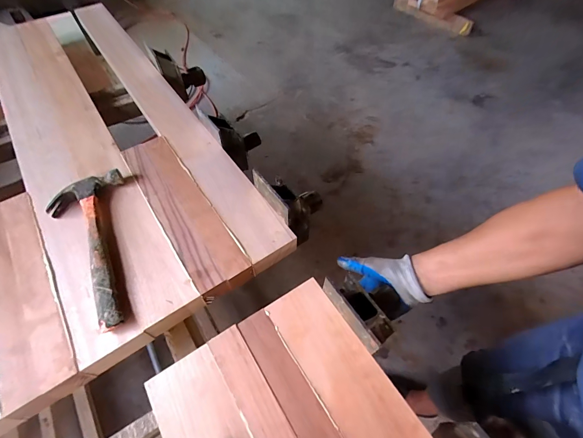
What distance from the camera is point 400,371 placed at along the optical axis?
1186 mm

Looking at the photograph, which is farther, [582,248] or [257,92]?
[257,92]

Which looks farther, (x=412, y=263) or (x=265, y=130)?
(x=265, y=130)

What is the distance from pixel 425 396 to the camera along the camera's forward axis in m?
1.04

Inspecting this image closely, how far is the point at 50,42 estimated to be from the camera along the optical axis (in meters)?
0.88

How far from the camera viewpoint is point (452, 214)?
147.3 cm

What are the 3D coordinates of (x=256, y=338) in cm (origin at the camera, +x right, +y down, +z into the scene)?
(-5.0, 16.8, 42.6)

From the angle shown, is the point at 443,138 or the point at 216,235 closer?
the point at 216,235

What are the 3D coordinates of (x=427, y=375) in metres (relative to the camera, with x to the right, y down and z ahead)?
(0.530, 0.608, 1.175)

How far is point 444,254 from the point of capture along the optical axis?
46.6 cm

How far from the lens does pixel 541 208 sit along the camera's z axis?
0.38m

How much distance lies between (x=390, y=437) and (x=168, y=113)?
71.9 cm

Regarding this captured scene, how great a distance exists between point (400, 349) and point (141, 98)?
1240 millimetres

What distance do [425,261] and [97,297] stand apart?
0.50m

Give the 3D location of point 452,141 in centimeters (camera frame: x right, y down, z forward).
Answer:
(88.1, -42.4, 165.7)

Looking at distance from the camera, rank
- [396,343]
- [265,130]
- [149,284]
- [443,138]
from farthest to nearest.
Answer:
1. [265,130]
2. [443,138]
3. [396,343]
4. [149,284]

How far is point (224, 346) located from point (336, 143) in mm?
1471

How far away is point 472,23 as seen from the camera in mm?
1831

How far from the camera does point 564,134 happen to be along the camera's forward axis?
1.44 meters

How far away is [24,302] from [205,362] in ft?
0.96

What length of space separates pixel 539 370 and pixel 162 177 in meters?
0.68

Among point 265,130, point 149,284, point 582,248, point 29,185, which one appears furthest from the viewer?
point 265,130

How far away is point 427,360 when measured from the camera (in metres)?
1.19
